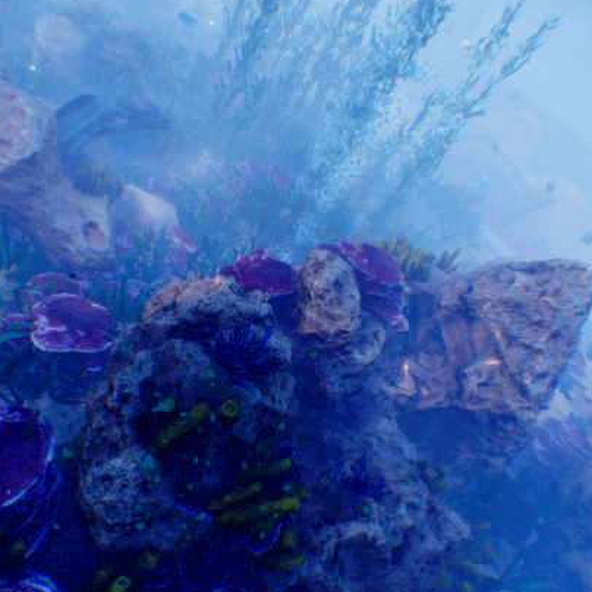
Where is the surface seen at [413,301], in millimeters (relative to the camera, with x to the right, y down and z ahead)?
(2261, 124, 9264)

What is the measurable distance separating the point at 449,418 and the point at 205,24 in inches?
940

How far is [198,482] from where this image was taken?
3.94 meters

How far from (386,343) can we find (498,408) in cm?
205

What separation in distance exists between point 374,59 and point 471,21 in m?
36.9

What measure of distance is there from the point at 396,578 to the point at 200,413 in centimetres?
302

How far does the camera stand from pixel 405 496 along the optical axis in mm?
5149

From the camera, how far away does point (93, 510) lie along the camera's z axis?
11.4 ft

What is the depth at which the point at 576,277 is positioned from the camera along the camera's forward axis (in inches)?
294

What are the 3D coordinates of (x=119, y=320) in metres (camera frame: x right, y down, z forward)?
(-2.70, 0.38, 6.97)

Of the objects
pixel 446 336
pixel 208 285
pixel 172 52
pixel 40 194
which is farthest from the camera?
pixel 172 52

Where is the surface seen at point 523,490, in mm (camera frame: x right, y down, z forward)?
(4456, 3844, 9343)

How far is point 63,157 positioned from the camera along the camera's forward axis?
9.86 meters

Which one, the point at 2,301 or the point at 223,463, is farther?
the point at 2,301

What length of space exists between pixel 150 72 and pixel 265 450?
51.2 ft

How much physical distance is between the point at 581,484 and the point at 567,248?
26365 mm

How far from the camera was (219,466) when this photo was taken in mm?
4044

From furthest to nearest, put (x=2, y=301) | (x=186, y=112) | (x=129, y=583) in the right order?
1. (x=186, y=112)
2. (x=2, y=301)
3. (x=129, y=583)

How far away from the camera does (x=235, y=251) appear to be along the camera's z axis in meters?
10.4

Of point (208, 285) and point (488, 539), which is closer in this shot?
point (208, 285)

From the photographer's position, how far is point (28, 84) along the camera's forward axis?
41.5ft

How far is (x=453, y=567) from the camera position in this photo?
22.8ft

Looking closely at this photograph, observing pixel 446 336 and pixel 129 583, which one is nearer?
pixel 129 583
